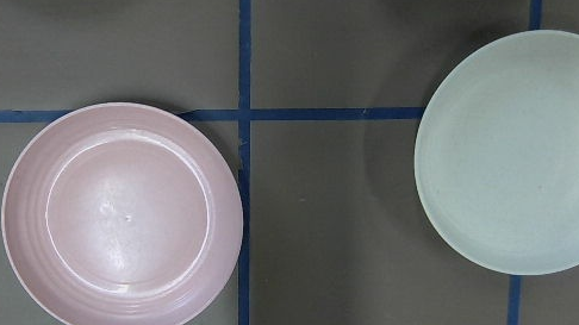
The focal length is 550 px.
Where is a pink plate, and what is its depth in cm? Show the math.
Position in the image: (123, 224)
Edges: (2, 220), (241, 220)
Size in pixels = 241 - 2 = 239 px
Actual size ≈ 20.3 cm
Depth = focal length * actual size / size in pixels = 550 * 20.3 / 239 = 46.7 cm
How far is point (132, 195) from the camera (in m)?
0.48
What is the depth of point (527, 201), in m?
0.48
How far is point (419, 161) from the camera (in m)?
0.46
